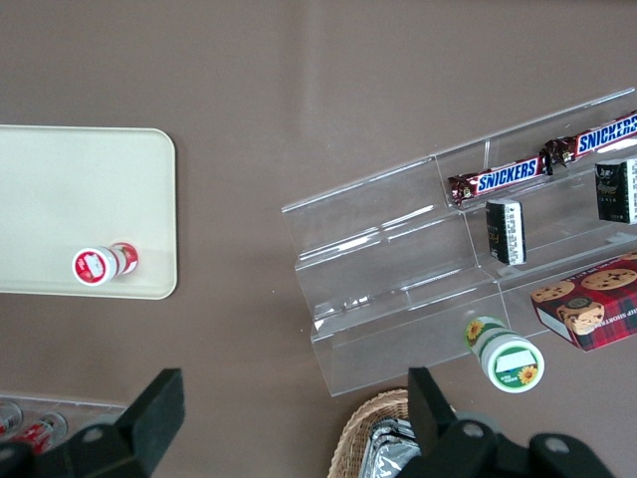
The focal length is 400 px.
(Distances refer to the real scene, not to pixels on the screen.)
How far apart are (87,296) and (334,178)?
427mm

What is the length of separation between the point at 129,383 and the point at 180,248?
24.4 cm

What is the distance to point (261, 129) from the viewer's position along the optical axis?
0.57 m

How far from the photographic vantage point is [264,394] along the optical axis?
0.62m

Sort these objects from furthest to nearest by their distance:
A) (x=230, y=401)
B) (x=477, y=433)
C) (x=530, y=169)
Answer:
(x=230, y=401)
(x=530, y=169)
(x=477, y=433)

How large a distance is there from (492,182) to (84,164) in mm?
580

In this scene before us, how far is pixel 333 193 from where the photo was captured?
1.871 feet

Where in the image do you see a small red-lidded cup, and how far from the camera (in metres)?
(98, 265), 0.522 metres

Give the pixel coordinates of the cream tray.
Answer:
(60, 199)

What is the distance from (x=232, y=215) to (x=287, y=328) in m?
0.19

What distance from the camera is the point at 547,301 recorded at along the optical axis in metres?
0.43

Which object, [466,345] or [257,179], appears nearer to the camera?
[466,345]

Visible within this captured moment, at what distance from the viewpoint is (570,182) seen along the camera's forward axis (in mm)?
546

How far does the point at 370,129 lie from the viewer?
0.56m

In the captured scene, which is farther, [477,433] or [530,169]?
[530,169]

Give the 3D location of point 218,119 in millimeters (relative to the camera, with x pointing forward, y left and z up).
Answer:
(570, 153, 167)

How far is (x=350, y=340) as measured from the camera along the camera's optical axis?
1.880 ft

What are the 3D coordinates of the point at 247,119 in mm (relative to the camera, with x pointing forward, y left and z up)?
(567, 111, 168)

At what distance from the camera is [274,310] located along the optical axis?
0.60m
